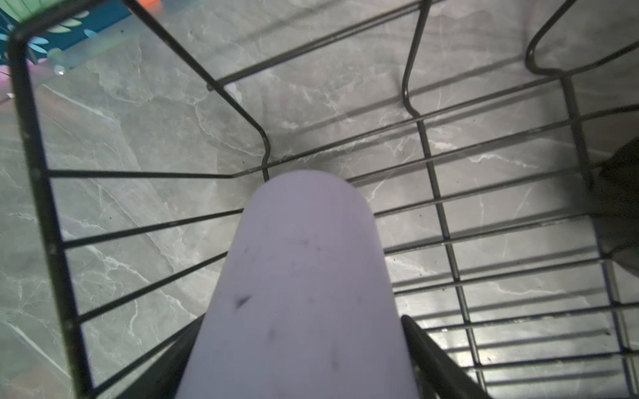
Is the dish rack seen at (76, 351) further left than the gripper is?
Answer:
yes
